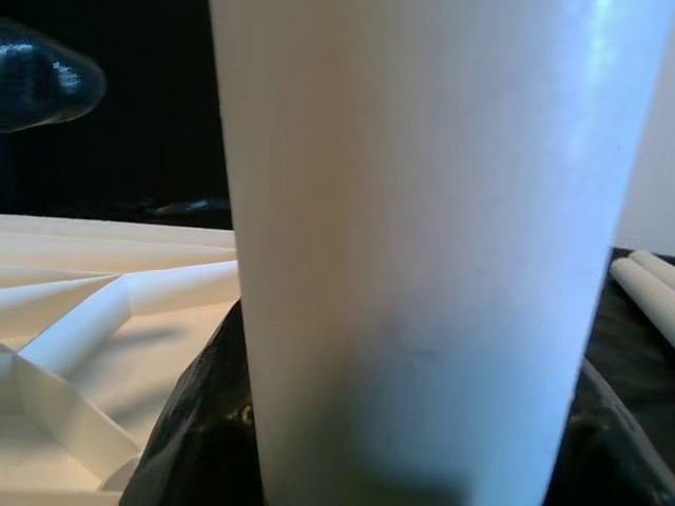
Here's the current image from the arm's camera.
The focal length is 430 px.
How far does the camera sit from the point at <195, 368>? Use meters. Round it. 0.06 m
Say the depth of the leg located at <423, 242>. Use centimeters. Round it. 5 cm
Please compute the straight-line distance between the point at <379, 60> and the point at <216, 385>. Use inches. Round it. 2 in
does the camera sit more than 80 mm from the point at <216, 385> no
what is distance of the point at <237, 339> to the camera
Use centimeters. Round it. 7 cm
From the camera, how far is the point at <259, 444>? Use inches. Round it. 2 in
